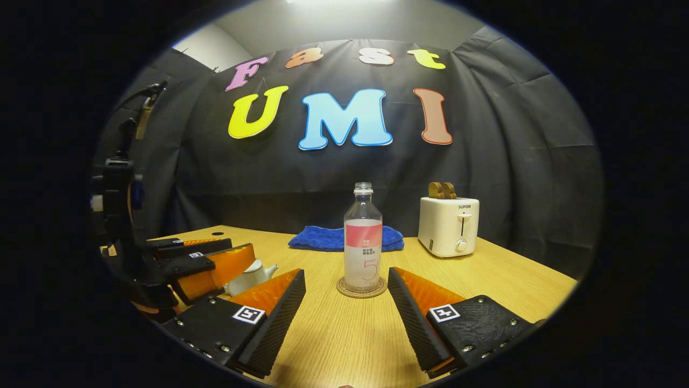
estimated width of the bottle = 0.056 m
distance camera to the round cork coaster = 0.253 m
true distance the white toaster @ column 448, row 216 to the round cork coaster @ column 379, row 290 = 0.249 m
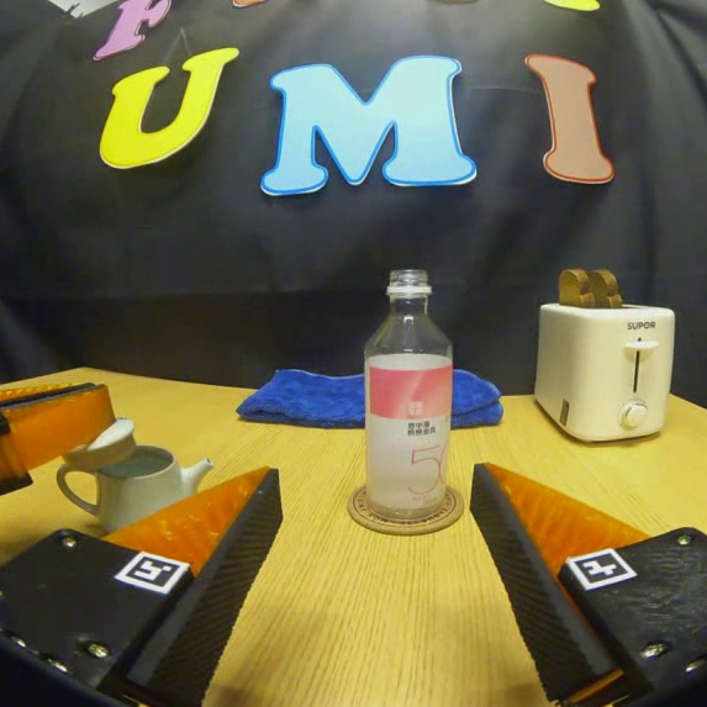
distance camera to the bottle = 0.246 m
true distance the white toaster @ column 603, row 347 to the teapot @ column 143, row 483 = 0.423 m
